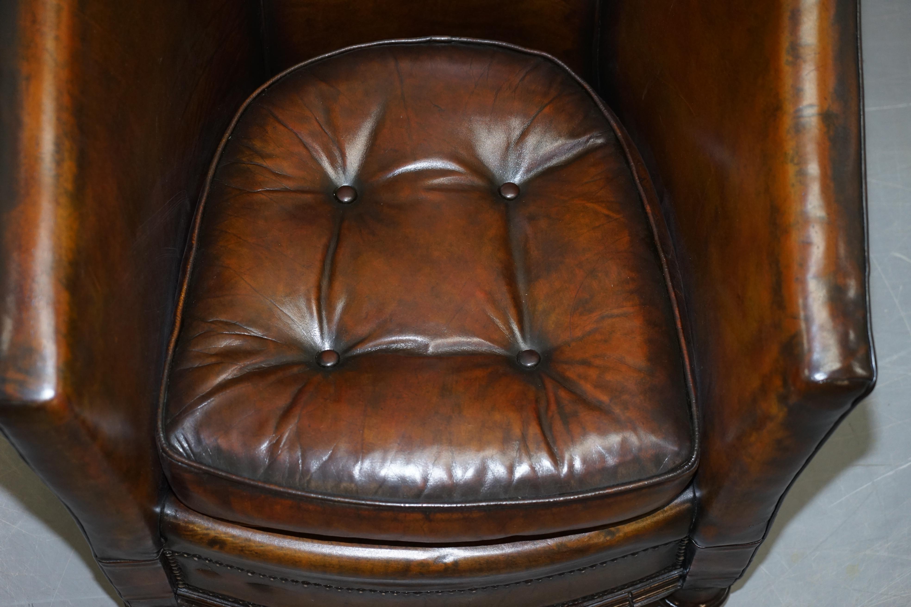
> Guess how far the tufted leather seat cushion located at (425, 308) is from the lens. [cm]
142.3cm
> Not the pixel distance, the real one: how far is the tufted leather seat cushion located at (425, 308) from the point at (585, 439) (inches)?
8.2in
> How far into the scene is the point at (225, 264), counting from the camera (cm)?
143.6cm
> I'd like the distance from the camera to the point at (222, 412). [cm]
135.0cm
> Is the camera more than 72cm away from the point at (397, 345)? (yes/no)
yes
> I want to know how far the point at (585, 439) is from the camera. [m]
1.339m
